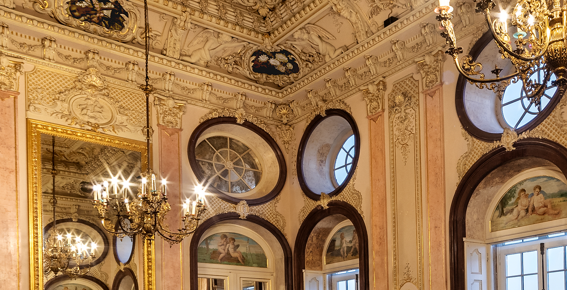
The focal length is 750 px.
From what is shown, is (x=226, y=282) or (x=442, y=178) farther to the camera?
(x=226, y=282)

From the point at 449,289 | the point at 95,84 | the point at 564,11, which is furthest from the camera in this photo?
the point at 95,84

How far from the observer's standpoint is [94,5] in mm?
11632

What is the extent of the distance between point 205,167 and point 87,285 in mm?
2689

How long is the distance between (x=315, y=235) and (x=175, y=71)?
3588mm

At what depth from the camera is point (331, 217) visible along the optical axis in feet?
41.3

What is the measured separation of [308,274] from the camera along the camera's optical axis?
12.9 metres

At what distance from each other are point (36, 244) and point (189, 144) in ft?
9.35

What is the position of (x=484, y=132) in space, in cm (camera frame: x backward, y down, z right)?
(-958, -16, 264)

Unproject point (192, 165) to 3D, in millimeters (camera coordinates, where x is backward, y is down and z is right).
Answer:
(-12536, 328, -1442)

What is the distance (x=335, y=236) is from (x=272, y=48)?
134 inches

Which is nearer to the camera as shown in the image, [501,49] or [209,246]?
[501,49]

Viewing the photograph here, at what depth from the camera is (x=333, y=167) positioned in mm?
13146

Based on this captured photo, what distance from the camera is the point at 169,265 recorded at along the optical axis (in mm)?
11908

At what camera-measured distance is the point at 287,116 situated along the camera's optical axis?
13.6m

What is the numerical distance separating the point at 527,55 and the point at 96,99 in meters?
8.26

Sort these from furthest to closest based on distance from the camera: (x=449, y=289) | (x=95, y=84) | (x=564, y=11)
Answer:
1. (x=95, y=84)
2. (x=449, y=289)
3. (x=564, y=11)

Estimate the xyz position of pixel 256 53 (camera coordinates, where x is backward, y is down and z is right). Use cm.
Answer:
(-1315, -158, -43)

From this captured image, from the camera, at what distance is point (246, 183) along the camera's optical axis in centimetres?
1322

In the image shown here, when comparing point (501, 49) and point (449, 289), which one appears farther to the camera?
point (449, 289)

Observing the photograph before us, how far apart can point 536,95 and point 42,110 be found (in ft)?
27.2

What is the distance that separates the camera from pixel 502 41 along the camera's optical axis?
4.96 m

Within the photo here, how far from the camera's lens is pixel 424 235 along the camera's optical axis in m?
10.4
